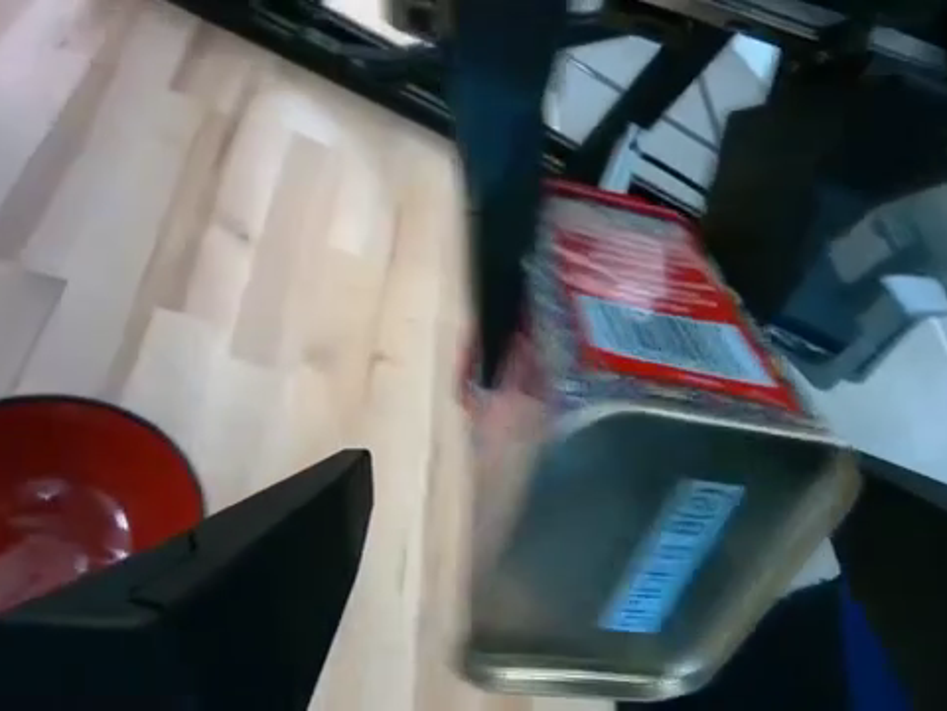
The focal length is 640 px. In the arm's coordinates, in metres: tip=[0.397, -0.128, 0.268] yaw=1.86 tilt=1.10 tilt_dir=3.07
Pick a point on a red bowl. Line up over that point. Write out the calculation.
Red bowl: at (54, 486)
Spot straight below the gripper: (599, 473)
Gap right in the image: about -0.098 m
Gap up in the image: about 0.069 m, ignoring height (the point only appears below the landing spot because of the viewpoint)
Image right, in the arm's axes = (cos(yaw), sin(yaw)) = (cos(1.86), sin(1.86)) = (-0.285, 0.958)
Image up, in the arm's axes = (-sin(yaw), cos(yaw)) = (-0.958, -0.285)
Move = gap right * image right + gap up * image up = -0.098 * (-0.285, 0.958) + 0.069 * (-0.958, -0.285) = (-0.038, -0.114) m
New position = tip + move = (0.397, -0.128) + (-0.038, -0.114) = (0.359, -0.242) m
Length of the move = sqrt((-0.038)^2 + (-0.114)^2) = 0.120 m
Already lined up (within 0.02 m)? 0.120 >= 0.02, so no
